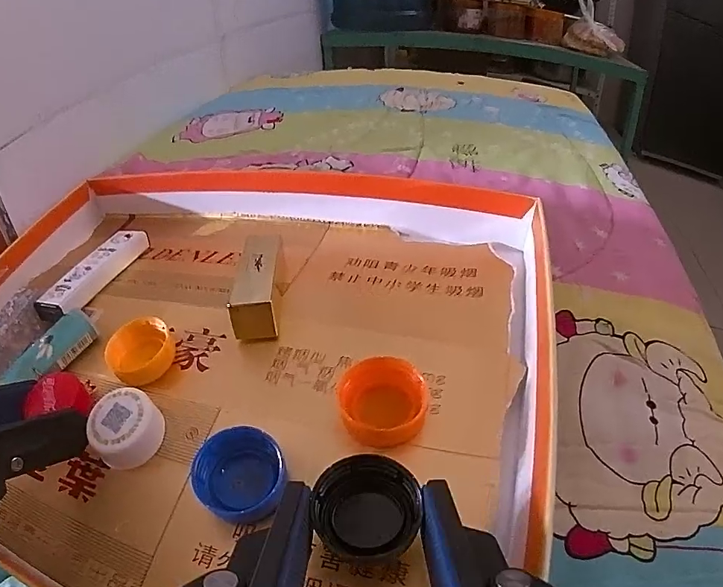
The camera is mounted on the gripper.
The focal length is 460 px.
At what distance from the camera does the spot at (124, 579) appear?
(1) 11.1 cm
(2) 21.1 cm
1
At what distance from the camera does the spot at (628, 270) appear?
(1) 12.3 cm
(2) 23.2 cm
2
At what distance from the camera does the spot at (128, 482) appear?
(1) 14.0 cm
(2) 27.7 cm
1
